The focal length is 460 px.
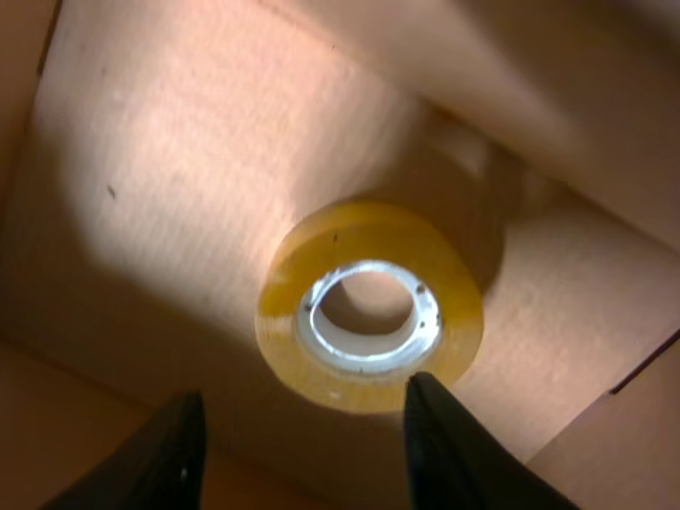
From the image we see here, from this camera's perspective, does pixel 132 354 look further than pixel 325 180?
Yes

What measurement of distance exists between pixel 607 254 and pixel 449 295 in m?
0.05

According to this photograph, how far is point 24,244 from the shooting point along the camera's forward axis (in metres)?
0.13

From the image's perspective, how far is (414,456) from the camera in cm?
8.8

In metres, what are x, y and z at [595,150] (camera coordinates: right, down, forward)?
(0.062, -0.025, 0.118)

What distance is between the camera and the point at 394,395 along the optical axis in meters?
0.13

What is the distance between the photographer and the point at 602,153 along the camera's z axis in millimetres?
118

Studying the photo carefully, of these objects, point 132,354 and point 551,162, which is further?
point 132,354

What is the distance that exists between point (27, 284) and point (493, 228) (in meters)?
0.14

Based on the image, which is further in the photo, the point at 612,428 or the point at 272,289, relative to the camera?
the point at 612,428

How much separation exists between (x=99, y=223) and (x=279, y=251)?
54mm

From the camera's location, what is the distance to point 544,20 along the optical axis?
107mm

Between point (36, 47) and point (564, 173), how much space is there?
5.26 inches

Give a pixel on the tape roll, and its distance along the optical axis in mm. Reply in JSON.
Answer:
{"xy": [370, 303], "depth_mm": 134}

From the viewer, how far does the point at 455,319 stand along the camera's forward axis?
0.382 feet

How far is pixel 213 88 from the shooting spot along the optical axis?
0.11 m

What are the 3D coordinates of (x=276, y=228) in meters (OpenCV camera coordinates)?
(-0.018, -0.007, 0.127)

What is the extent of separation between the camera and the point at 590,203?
123 millimetres
